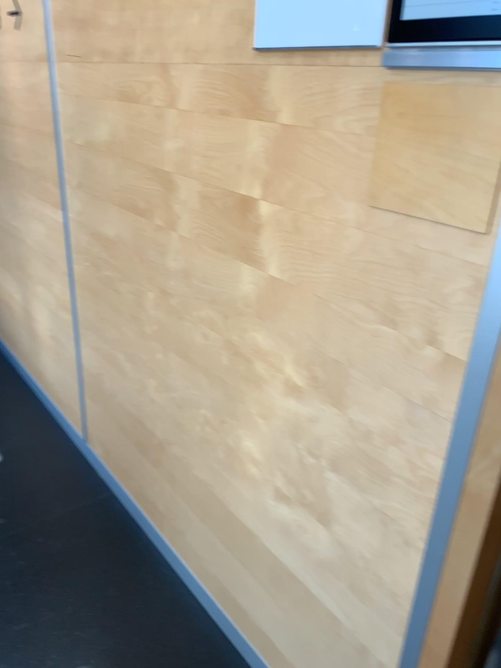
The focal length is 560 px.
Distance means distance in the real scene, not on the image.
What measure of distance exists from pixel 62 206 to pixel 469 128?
5.26 feet

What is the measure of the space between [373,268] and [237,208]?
1.25 feet

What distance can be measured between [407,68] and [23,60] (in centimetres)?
181

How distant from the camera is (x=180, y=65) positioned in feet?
4.07

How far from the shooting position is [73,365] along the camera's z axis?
2297mm

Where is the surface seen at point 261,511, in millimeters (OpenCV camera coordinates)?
(29, 460, 1383)

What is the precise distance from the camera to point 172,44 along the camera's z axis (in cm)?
124

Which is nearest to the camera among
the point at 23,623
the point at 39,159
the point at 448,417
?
the point at 448,417

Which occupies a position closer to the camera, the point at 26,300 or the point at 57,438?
the point at 57,438

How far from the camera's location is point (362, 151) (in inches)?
34.5

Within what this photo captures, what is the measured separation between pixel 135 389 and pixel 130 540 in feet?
1.88

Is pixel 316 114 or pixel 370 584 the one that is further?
pixel 370 584

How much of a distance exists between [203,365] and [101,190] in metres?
0.70

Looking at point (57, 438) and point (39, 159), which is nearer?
point (39, 159)

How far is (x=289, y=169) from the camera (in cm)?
102

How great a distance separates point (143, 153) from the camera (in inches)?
58.6

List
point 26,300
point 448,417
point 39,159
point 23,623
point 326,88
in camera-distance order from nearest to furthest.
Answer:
point 448,417 → point 326,88 → point 23,623 → point 39,159 → point 26,300

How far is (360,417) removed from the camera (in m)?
1.01

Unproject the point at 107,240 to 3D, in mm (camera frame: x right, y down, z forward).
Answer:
(-461, -280, 1796)

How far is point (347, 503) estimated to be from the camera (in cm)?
109

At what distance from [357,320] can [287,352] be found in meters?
0.22

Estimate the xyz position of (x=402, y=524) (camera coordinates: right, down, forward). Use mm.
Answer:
(269, 350, 981)

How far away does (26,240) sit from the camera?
263 centimetres
